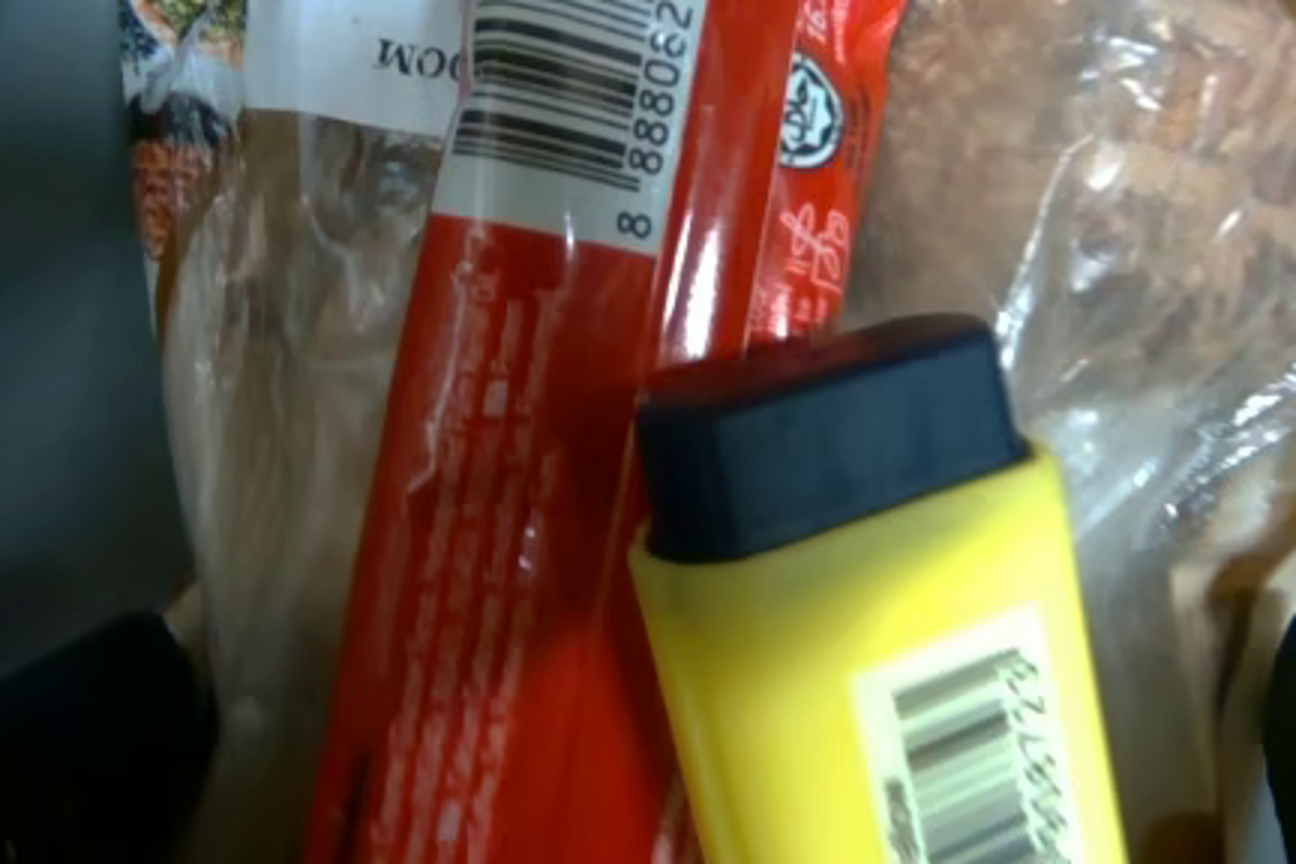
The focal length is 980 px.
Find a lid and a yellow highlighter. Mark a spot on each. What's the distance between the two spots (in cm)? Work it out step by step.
Lid: at (808, 433), depth ≈ 4.9 cm
Yellow highlighter: at (856, 577), depth ≈ 4.9 cm
Offset across the image ≈ 0.8 cm
Depth offset = 4.9 − 4.9 = 0.0 cm
Distance = √(offset across the image² + depth offset²) = √(0.8² + 0.0²) = 0.8 cm
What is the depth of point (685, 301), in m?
0.062
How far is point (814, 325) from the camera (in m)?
0.064
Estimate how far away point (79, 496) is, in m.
0.092
